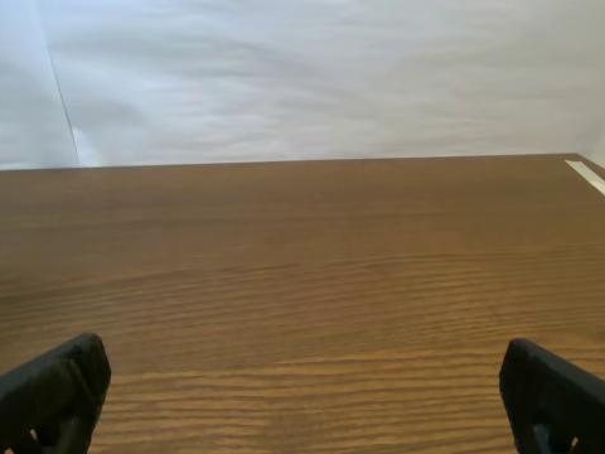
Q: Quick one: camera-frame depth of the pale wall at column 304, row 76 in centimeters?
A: 57.9
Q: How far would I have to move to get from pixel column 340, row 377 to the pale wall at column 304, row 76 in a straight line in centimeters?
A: 42.3
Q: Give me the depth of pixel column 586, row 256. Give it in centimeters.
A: 44.9
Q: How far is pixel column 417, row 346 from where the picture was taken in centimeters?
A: 33.4
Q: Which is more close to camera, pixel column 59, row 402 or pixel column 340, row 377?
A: pixel column 59, row 402
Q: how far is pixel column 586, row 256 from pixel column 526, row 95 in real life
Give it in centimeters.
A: 30.6
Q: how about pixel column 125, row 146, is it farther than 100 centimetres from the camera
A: No.
